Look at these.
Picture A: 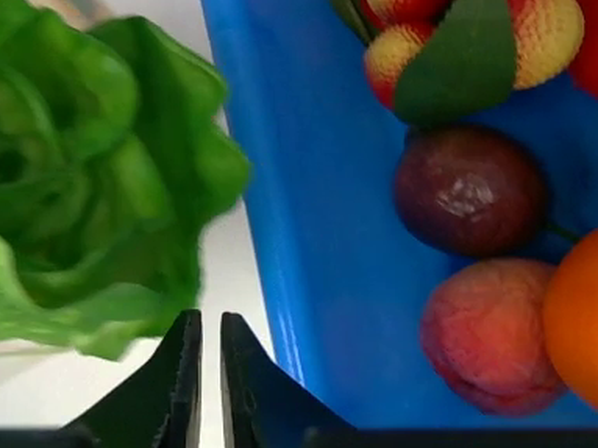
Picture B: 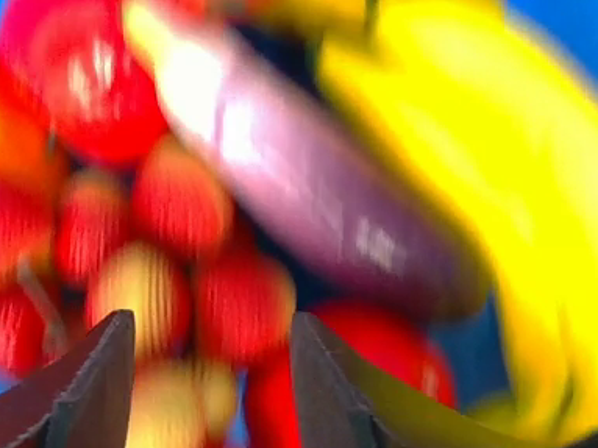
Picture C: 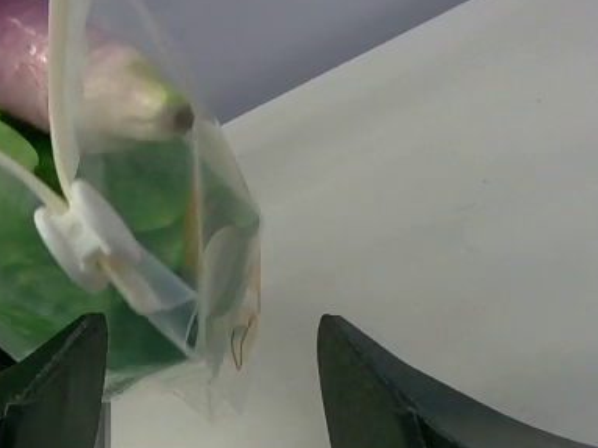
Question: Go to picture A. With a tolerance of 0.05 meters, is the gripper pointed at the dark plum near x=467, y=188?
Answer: No

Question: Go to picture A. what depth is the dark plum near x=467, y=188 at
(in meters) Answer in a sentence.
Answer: From the lens, the dark plum near x=467, y=188 is about 0.248 meters away.

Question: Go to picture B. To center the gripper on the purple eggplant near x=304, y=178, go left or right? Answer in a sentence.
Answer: In the photo, the purple eggplant near x=304, y=178 is found to the right of the gripper.

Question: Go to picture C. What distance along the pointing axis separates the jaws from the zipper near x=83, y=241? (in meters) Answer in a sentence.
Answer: Depth-wise, along the approach, the zipper near x=83, y=241 lies in front of the fingers by 0.018 meters.

